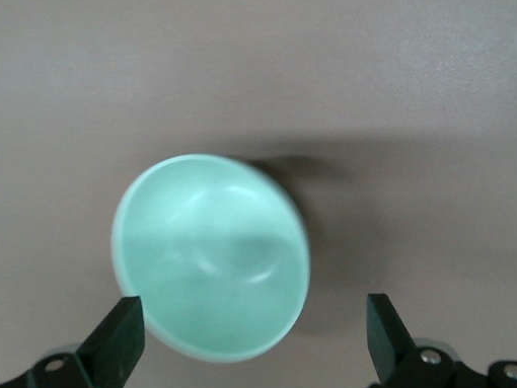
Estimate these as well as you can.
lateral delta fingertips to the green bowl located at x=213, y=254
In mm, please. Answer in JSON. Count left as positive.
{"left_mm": 39}
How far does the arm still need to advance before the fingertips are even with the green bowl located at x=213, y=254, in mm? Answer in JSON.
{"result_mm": 131}
